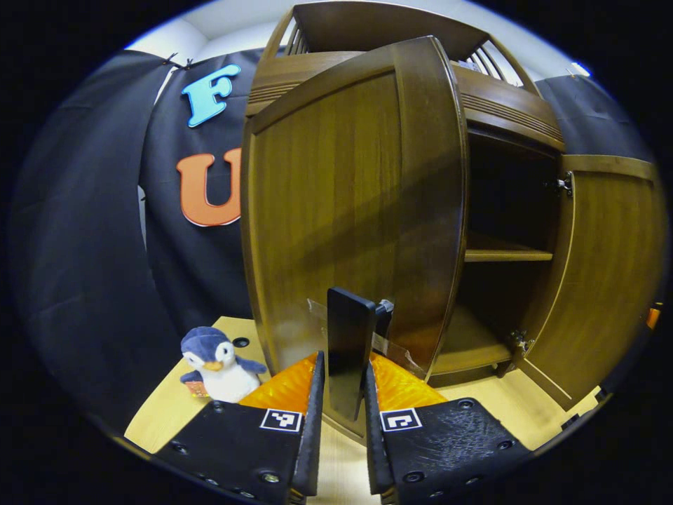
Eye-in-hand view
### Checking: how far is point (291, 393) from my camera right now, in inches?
Approximately 3.3 inches

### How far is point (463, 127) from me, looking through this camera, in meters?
Approximately 0.085 meters

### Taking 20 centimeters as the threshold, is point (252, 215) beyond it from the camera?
Yes

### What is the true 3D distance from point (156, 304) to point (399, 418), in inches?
Approximately 33.5 inches

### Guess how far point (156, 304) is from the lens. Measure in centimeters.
Approximately 58.1 centimeters

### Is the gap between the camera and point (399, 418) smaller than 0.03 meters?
No

